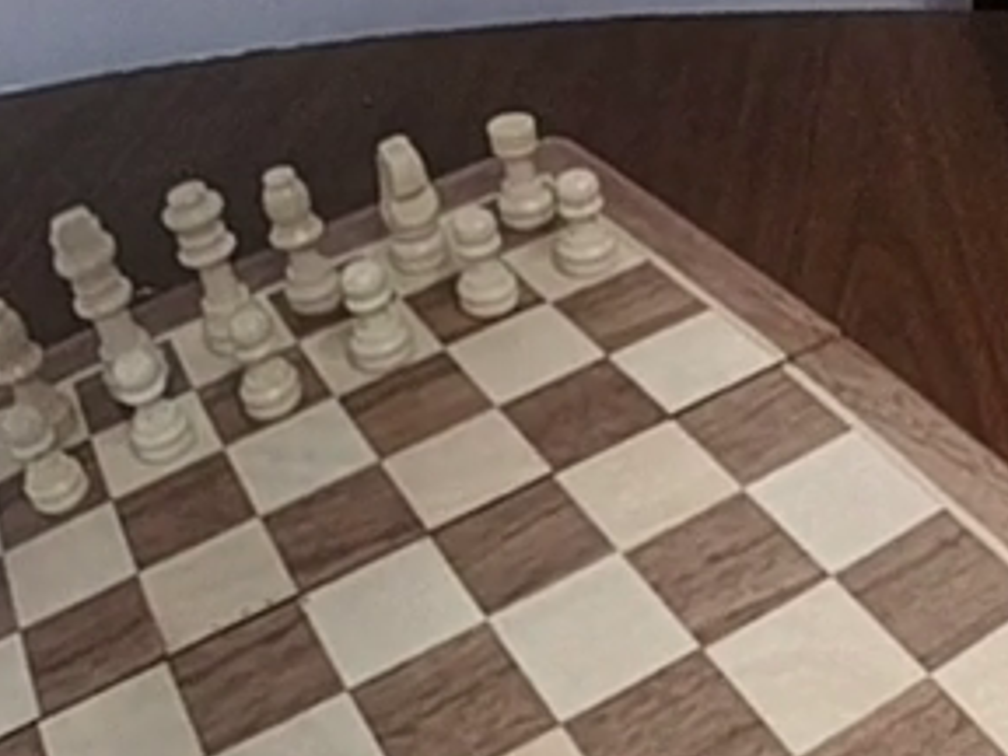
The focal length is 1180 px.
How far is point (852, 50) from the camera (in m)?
0.443
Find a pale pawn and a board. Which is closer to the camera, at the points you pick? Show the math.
Pale pawn: pixel (526, 194), depth ≈ 33.0 cm
Board: pixel (621, 677), depth ≈ 21.5 cm
Comparison: 21.5 < 33.0
Answer: board
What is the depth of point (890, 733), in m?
0.195
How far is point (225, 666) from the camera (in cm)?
23.3
